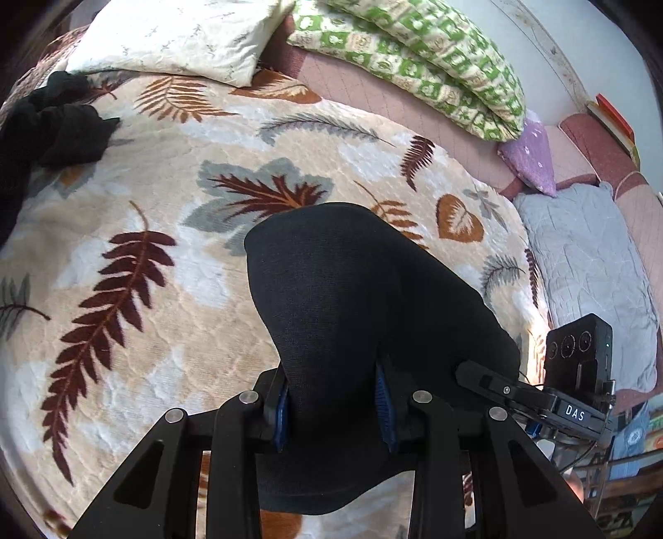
Which sits in front relative to the camera, the point at <349, 71> or the point at <487, 224>? Format: JSON
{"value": "point at <349, 71>"}
how far away is the point at <173, 336> from the camera in this shot
Give it in m. Format: JSON
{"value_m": 0.139}
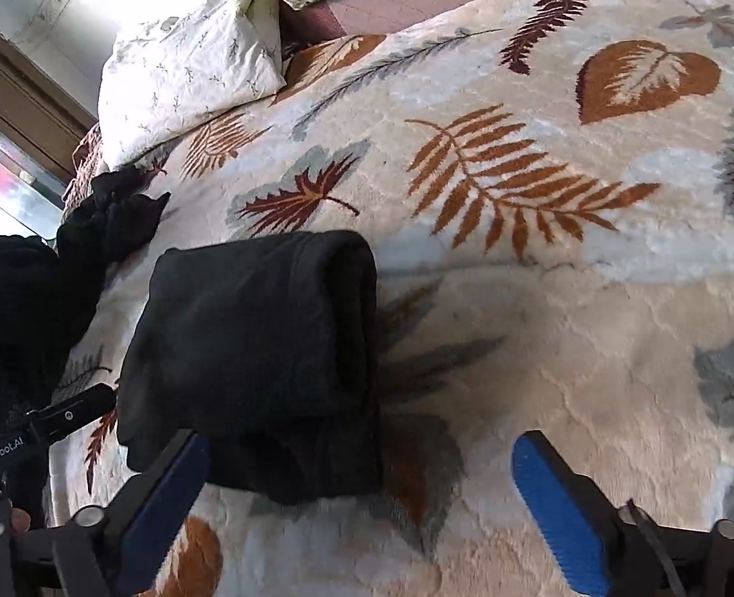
Which sits in front relative to the camera, the point at <643, 51> or the point at <686, 285>? Format: JSON
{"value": "point at <686, 285>"}
how far away is the point at <609, 534> from the camera in this shot
Give it in m. Format: JSON
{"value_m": 0.059}
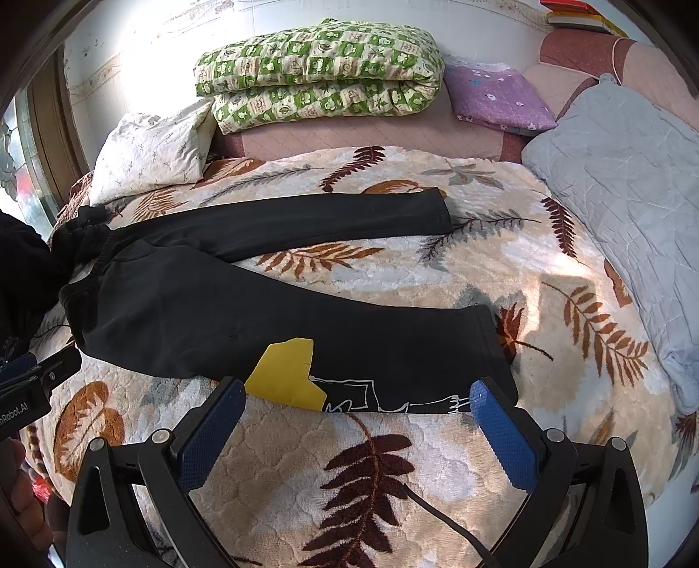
Which sits in front relative to the camera, the point at <460, 418> or the point at <298, 137>? Format: JSON
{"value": "point at <460, 418>"}
how far away is the point at <258, 125> from the camera in this shot
Give it in m. Format: JSON
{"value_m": 0.467}
